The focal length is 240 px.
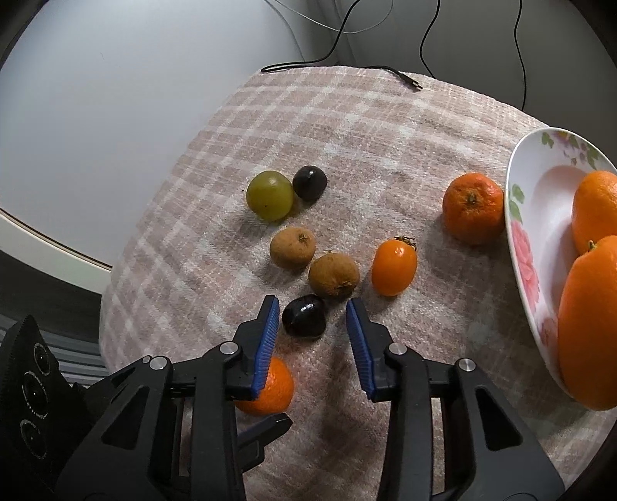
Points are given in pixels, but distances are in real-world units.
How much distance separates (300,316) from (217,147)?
20.5 centimetres

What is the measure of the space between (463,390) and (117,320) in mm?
300

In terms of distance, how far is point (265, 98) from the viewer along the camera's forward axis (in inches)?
9.45

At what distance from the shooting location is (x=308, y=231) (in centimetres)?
14.4

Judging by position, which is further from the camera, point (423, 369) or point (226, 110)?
point (226, 110)

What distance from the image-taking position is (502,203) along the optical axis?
0.089 meters

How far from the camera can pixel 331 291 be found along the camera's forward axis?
0.399 feet

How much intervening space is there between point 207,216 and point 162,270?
68 millimetres

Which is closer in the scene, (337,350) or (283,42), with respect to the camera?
(337,350)

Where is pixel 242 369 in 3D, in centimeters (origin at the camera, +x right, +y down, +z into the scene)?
(-2.4, 4.4, 7.2)

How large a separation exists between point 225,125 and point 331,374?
0.887 ft

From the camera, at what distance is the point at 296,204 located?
0.551ft

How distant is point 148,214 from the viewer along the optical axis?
23.2 cm

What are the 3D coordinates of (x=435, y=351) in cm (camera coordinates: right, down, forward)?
(6.7, 5.8, 10.5)

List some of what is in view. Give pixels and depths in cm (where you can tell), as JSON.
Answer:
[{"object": "flowered plate", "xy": [528, 247]}, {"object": "checked tabletop", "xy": [386, 135], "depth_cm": 16.5}, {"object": "dark grape", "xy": [305, 316], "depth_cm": 12.0}]

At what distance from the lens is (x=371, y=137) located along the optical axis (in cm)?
16.8

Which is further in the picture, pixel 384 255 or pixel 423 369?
pixel 384 255

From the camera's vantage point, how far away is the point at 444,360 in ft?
0.331
